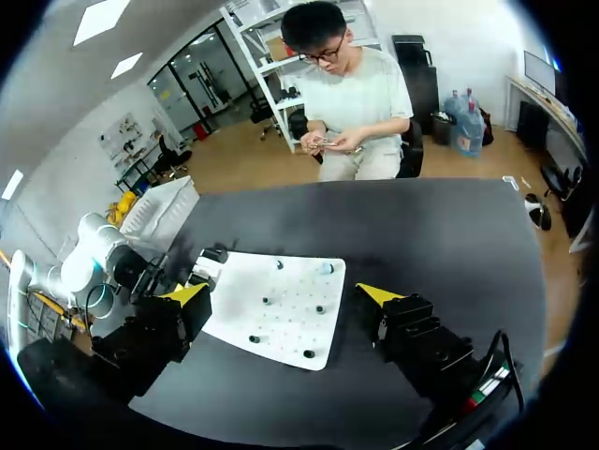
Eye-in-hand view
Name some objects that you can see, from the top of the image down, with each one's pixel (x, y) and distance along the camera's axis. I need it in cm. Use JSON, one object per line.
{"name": "black office chair", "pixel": [261, 110], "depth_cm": 232.3}
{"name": "black office chair", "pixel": [412, 144], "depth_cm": 68.2}
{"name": "black office chair", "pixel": [168, 159], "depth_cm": 304.4}
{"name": "white plastic crate", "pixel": [157, 217], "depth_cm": 65.1}
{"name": "white pegboard", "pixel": [282, 309], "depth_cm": 25.7}

